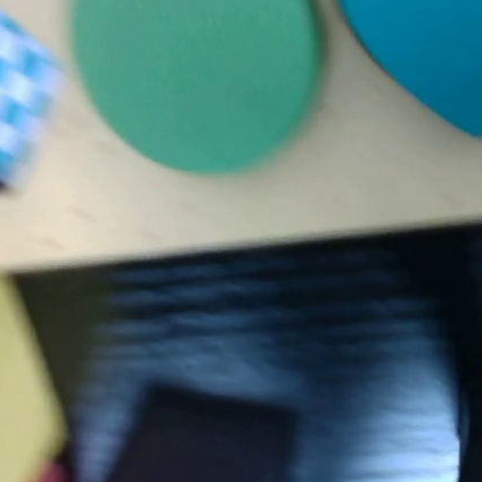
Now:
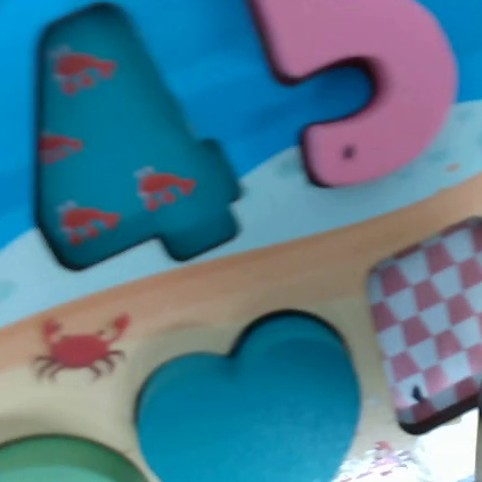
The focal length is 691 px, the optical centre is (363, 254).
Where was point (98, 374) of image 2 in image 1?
out of view
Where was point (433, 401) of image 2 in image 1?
out of view
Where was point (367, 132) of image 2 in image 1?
out of view
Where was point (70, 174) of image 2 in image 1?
out of view
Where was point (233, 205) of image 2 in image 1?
out of view
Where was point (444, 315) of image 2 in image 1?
out of view
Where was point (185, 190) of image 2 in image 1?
out of view
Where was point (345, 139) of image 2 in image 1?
out of view
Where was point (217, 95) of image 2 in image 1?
out of view
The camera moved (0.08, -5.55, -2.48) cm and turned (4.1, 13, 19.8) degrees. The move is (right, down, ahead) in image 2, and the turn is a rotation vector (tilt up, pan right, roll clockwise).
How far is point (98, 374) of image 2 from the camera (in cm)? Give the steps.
Same point in image 1: out of view, so can't triangulate
Estimated depth ≈ 11.2 cm
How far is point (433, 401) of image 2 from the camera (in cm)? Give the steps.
Same point in image 1: out of view, so can't triangulate
Estimated depth ≈ 13.1 cm
